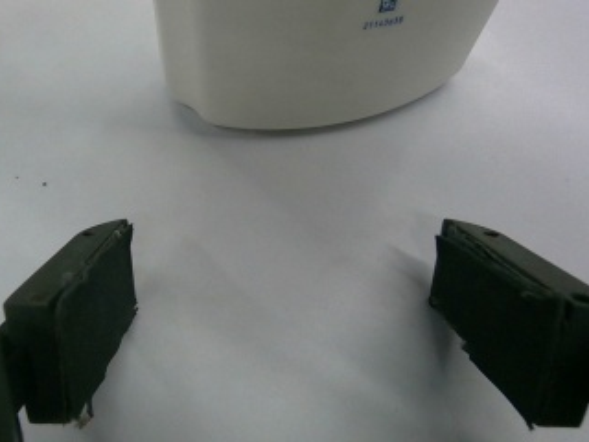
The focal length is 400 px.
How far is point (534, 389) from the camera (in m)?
0.062
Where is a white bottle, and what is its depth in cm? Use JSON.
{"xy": [319, 63], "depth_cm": 10.3}
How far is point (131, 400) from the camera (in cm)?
9.2
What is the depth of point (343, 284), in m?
0.105
